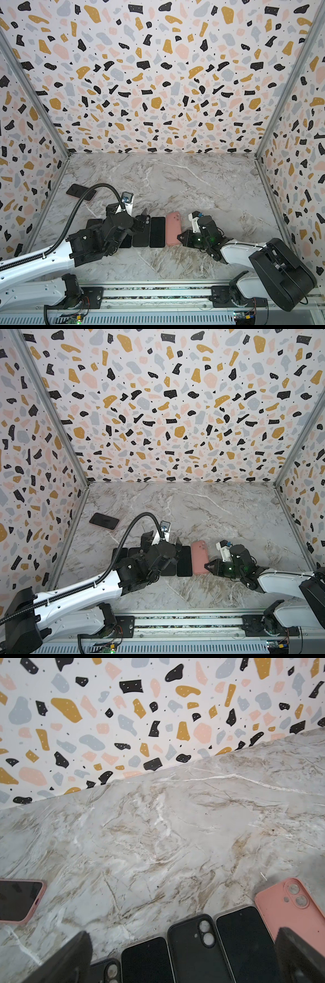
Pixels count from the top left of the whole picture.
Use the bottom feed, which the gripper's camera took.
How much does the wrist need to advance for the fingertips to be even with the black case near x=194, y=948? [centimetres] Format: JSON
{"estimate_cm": 11.7}
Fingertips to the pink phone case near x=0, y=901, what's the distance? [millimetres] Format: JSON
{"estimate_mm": 435}
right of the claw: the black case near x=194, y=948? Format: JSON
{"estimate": true}
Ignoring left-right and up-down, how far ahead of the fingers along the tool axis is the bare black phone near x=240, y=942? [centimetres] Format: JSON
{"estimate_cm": 11.8}
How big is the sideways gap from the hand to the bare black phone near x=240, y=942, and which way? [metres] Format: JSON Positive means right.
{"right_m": 0.087}
